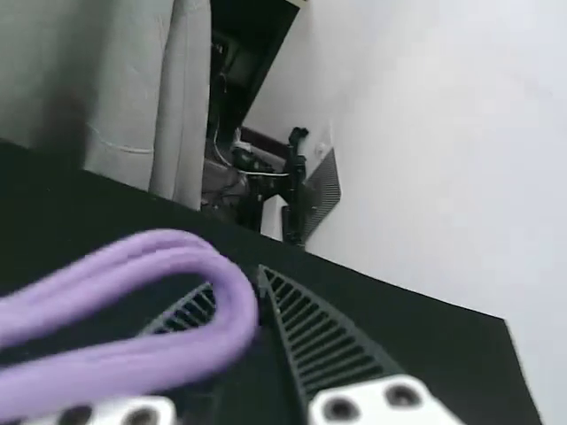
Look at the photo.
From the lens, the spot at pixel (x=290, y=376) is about 8.9 cm away.
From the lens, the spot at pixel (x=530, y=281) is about 54.8 cm away.
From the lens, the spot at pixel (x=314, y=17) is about 137.8 cm away.
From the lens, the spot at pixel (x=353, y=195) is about 110.3 cm away.
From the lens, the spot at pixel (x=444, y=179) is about 78.3 cm away.
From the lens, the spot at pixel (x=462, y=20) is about 89.9 cm away.
